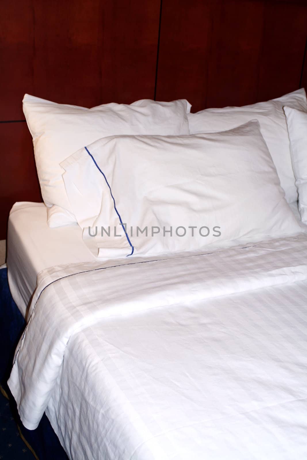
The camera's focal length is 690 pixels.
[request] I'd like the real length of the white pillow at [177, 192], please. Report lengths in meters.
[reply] 0.66 meters.
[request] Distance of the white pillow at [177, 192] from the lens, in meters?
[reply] 2.09 meters.
